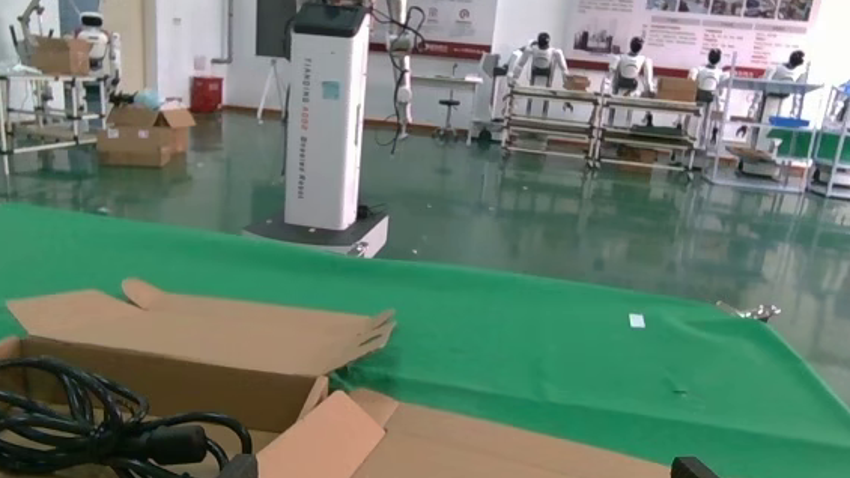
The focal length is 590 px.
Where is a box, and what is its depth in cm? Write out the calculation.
Pixel: (57, 56)
Edges: (59, 74), (61, 38)
Size in the image = √((61 - 59)² + (74 - 38)²) = 36 px
Actual size ≈ 28.3 cm
Depth = focal length × actual size / size in the image = 590 × 28.3 / 36 = 463.8 cm
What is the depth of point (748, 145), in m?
5.585
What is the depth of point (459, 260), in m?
3.241
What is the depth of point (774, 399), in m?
0.549
